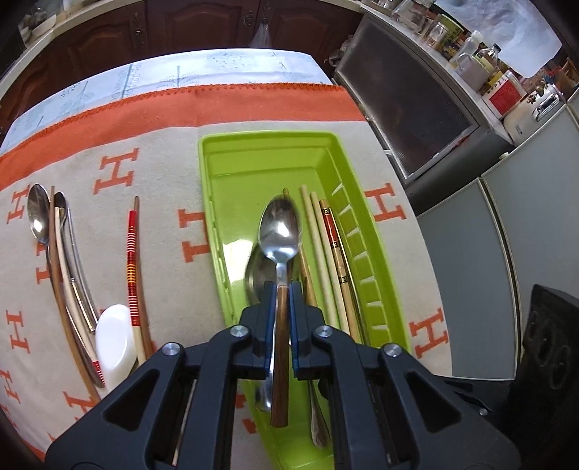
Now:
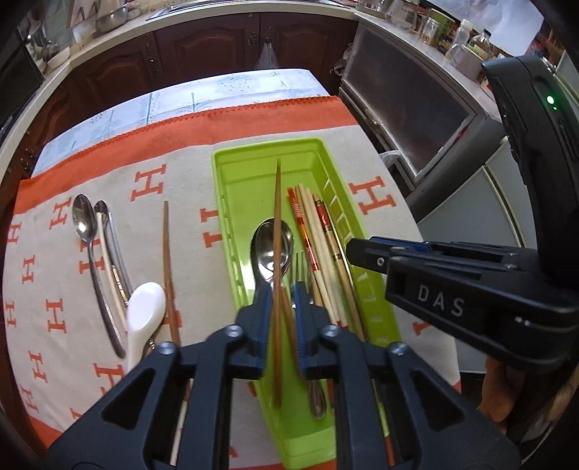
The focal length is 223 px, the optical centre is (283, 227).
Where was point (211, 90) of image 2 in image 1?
[200, 65]
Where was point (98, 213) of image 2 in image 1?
[56, 208]
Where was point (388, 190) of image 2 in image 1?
[398, 200]
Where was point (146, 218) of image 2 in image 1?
[111, 217]
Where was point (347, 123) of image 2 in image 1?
[354, 118]
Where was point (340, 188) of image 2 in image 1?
[357, 197]
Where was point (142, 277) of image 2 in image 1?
[107, 294]
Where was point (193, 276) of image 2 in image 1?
[170, 298]
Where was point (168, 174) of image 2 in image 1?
[141, 161]
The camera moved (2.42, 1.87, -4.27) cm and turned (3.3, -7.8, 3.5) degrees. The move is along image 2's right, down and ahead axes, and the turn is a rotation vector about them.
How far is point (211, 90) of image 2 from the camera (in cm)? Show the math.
Same point in image 1: (200, 65)
Lens distortion: too large to triangulate
Depth ≈ 31.7 cm
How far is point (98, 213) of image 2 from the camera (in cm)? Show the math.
Same point in image 1: (56, 208)
Lens distortion: too large to triangulate
Depth ≈ 19.5 cm
